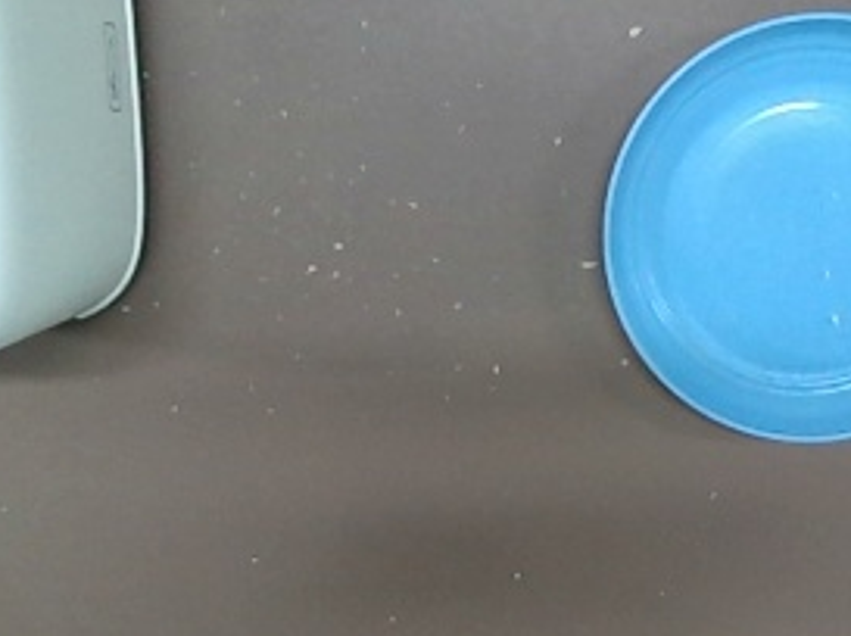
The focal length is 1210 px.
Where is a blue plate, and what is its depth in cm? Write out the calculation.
Location: (815, 226)
Endpoints: (818, 14), (818, 441)
Span in the image = 441 − 14 = 427 px
Actual span ≈ 19.9 cm
Distance = focal length × actual span / span in the image = 1210 × 19.9 / 427 = 56.4 cm
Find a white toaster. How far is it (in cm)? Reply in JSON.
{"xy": [14, 10], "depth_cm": 42.7}
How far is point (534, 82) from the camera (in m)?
0.564
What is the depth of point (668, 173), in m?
0.564
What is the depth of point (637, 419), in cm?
59.7
